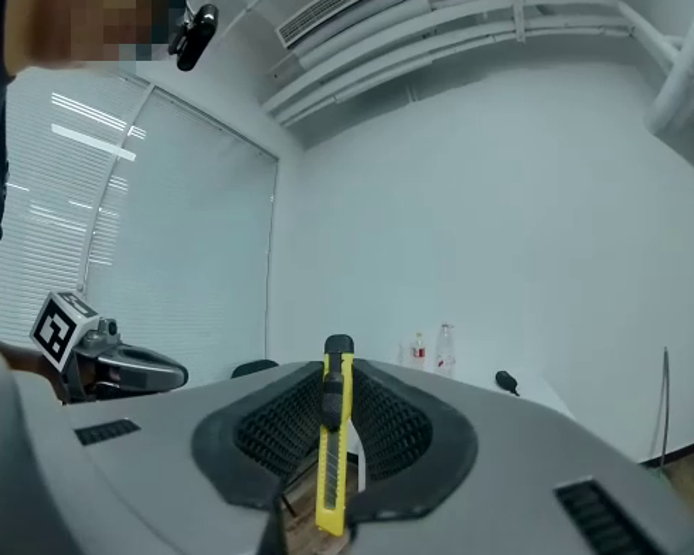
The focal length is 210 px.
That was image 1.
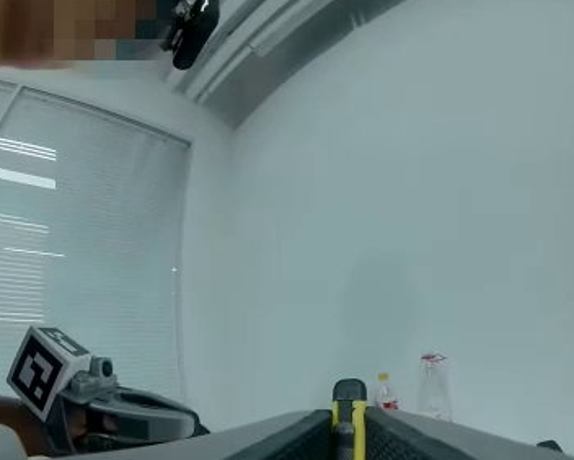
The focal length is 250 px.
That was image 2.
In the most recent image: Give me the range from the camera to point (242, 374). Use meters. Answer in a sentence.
It's roughly 1.16 m from the lens.
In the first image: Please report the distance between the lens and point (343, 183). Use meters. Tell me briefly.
1.59 m or so.
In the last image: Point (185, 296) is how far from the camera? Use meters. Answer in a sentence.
The depth is 1.31 m.
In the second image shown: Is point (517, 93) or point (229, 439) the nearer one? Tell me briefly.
Closer: point (229, 439)
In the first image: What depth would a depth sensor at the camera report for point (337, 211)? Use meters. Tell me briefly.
Approximately 1.59 m.
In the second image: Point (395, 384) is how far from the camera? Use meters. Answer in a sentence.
The depth is 0.58 m.
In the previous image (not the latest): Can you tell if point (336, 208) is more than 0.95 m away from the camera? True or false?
True
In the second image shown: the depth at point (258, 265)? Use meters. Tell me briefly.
1.23 m or so.
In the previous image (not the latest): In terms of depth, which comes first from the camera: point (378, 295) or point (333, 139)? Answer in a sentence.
Point (378, 295) is closer to the camera.
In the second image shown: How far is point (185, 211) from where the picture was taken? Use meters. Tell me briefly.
About 1.49 m.
